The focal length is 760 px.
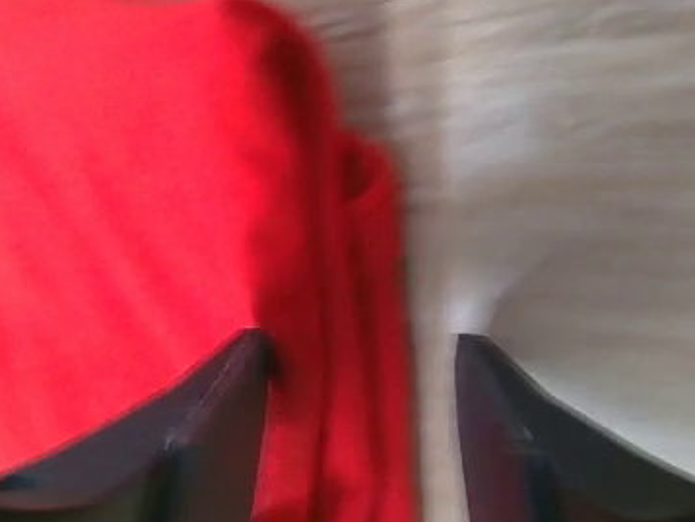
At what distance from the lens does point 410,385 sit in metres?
0.168

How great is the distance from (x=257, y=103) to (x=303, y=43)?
14 mm

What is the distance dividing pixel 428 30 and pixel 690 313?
0.065m

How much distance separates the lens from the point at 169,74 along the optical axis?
0.156 meters

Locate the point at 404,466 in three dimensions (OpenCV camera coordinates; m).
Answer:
(0.013, 0.046, 0.169)

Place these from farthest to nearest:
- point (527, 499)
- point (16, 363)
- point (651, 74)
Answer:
point (16, 363)
point (651, 74)
point (527, 499)

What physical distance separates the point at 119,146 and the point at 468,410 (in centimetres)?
10.4

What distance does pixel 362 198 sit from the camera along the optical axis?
14.4 cm

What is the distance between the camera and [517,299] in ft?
0.464

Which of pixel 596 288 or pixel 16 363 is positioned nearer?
pixel 596 288

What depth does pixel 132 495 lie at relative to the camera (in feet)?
0.225

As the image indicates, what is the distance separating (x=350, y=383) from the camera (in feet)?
0.515

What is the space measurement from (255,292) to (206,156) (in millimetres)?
30

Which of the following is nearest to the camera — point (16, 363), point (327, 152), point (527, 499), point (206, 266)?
point (527, 499)

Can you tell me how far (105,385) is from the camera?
0.219 m

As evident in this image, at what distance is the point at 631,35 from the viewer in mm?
111

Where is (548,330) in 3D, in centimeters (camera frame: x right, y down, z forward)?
(3.7, 1.3, 14.0)

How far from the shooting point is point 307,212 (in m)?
0.145

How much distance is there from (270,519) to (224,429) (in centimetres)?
7.7

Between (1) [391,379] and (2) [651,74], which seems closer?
(2) [651,74]

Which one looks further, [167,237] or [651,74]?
[167,237]

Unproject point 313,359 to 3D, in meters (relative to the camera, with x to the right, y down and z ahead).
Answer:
(-0.007, 0.020, 0.155)

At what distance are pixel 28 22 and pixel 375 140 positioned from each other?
0.093 metres
